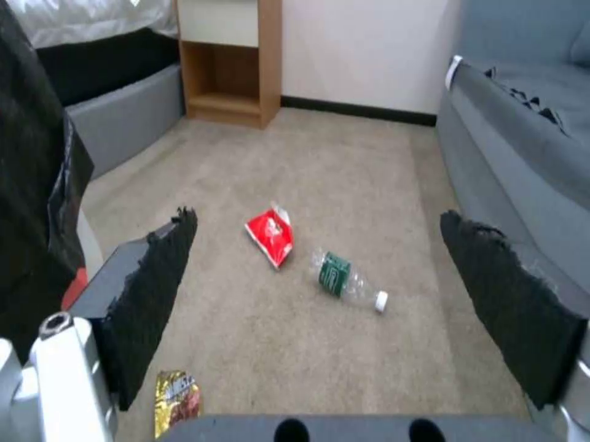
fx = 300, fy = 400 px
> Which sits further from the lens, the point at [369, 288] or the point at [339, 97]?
the point at [339, 97]
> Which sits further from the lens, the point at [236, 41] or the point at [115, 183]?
the point at [236, 41]
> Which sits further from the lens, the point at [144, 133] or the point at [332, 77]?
the point at [332, 77]
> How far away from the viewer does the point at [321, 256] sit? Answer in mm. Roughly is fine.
approximately 768 millimetres
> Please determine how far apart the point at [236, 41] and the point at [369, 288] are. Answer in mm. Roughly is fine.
approximately 1022 millimetres
